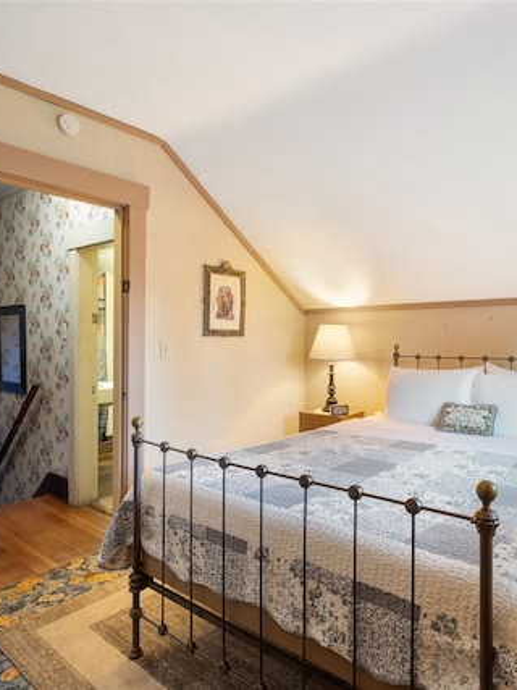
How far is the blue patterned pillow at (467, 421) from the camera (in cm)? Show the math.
Opposite edges: (438, 416), (495, 421)
Real size ≈ 33.3 cm
Size in pixels = √((495 − 438)² + (421 − 416)²) = 57 px
Focal length ≈ 480 px
Distance = focal length × real size / size in pixels = 480 × 33.3 / 57 = 280.4 cm
